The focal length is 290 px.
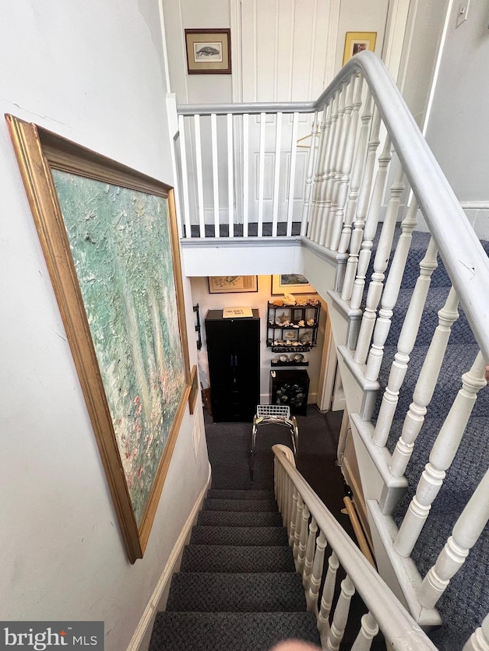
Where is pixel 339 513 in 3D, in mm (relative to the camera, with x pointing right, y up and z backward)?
(1010, -1983, -3041)

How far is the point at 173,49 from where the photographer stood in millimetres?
2565

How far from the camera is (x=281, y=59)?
2598 millimetres

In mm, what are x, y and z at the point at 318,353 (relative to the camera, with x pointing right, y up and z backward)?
(1120, -427, -4353)

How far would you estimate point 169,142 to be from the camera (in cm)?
154

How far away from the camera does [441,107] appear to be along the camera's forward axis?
2.07m

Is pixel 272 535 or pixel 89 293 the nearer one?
pixel 89 293

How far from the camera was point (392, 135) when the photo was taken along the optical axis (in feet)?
2.68

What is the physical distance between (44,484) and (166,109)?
5.54 ft

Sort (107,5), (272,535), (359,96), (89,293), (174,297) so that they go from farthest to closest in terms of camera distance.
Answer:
(272,535) > (174,297) > (359,96) > (107,5) > (89,293)

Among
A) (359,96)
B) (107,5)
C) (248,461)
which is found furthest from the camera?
(248,461)

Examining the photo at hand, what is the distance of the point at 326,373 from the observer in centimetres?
429

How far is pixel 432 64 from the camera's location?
7.13 feet

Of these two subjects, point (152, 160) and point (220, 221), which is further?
point (220, 221)

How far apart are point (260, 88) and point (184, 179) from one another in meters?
1.61

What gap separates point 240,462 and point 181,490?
221 cm

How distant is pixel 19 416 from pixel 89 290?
0.29 m

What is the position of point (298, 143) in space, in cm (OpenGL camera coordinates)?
(54, 179, -282)

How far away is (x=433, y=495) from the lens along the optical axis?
686 millimetres

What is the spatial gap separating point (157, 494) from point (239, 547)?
90 cm

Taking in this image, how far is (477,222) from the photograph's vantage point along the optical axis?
179 centimetres

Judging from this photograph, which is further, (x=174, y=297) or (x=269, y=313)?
(x=269, y=313)

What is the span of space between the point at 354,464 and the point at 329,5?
4377 mm
